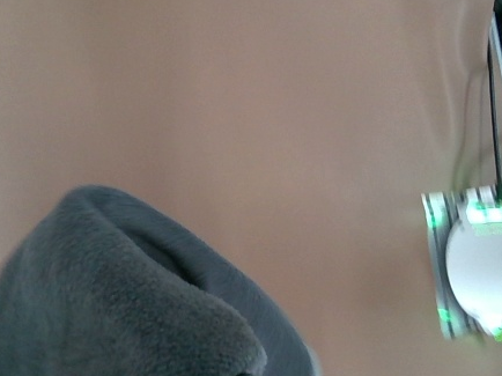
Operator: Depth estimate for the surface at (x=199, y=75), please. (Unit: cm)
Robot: Depth: 48.9 cm.
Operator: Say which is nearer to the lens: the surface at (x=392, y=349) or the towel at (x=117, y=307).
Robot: Closer: the towel at (x=117, y=307)
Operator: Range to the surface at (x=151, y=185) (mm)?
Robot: 446 mm from the camera.
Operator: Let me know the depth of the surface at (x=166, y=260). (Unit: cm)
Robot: About 22.2 cm from the camera.
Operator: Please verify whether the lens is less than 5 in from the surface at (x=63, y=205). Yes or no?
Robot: no
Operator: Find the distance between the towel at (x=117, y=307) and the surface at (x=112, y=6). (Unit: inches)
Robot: 15.2 in or so.
